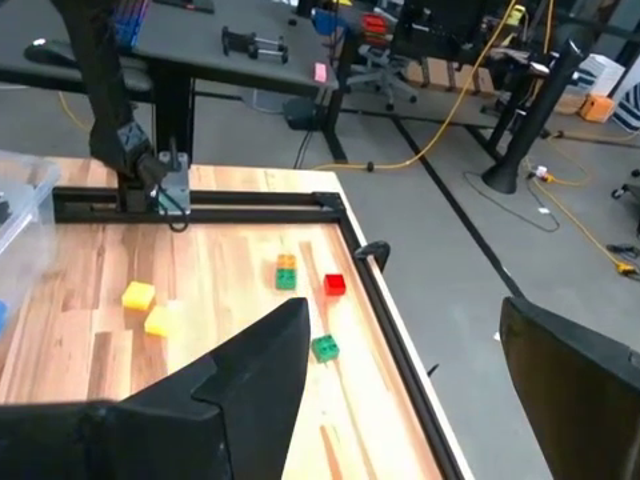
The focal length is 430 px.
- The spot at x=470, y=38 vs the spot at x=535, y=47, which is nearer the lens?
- The spot at x=470, y=38
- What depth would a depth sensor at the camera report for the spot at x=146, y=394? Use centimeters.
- Approximately 6 cm
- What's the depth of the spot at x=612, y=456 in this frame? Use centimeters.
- Approximately 6 cm
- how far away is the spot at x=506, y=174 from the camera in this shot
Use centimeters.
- Approximately 285 cm
